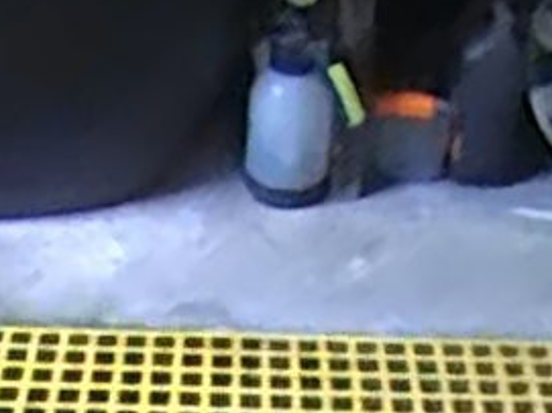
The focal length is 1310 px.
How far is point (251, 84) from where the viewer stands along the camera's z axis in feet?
6.436

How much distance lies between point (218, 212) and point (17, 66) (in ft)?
1.294

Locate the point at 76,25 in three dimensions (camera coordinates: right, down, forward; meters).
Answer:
(-0.307, -0.279, 2.012)

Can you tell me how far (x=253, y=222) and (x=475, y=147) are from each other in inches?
14.22

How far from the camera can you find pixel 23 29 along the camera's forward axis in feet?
6.669

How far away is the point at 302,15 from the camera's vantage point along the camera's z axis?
190.4 centimetres

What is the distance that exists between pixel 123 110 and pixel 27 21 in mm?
204

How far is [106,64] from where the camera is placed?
6.601ft

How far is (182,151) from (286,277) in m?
0.261

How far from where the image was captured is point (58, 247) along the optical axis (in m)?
1.945

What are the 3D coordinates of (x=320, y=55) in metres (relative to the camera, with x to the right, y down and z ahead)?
(0.065, -0.219, 1.915)

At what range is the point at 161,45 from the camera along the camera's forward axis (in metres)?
1.998

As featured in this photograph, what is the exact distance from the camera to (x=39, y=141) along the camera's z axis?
2.062 metres

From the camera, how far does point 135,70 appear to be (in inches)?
78.88

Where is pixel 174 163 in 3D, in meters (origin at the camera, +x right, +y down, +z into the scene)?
(-0.158, -0.066, 2.025)

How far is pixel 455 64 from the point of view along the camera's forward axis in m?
2.006

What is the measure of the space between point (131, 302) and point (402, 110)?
489 millimetres

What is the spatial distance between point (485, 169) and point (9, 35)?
0.768m
